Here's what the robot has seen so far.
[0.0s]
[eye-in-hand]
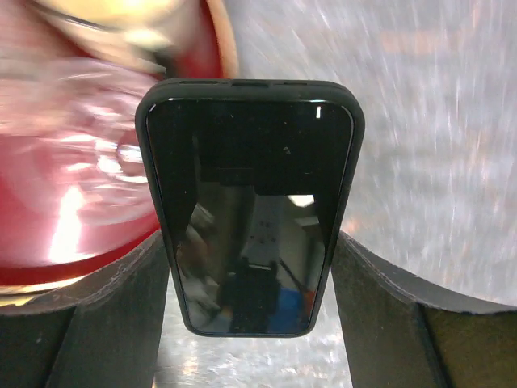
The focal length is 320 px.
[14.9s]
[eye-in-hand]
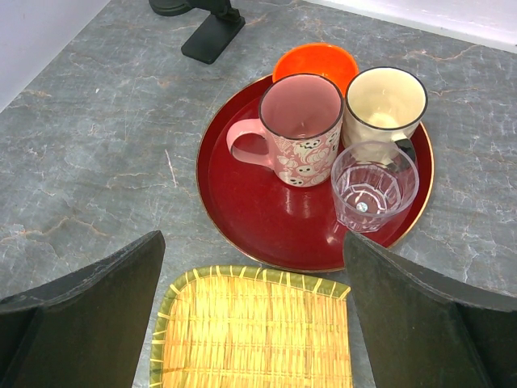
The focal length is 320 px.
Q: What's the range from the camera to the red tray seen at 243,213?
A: About 414 mm.
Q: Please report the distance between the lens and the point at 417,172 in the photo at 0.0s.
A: About 296 mm.
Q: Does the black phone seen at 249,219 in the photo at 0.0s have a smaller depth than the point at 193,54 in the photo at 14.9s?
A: Yes.
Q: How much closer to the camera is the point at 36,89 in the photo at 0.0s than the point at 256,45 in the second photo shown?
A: 349 mm.
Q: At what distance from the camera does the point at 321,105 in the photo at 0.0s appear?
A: About 101 mm.
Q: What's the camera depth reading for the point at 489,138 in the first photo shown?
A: About 306 mm.
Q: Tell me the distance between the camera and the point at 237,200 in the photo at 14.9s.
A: About 423 mm.
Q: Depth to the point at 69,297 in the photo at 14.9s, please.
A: About 77 mm.
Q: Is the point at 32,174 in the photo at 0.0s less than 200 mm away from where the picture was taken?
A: No.
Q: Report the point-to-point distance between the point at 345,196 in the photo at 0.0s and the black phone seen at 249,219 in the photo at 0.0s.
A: About 40 mm.
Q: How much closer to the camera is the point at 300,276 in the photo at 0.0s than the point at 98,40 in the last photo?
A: 463 mm.
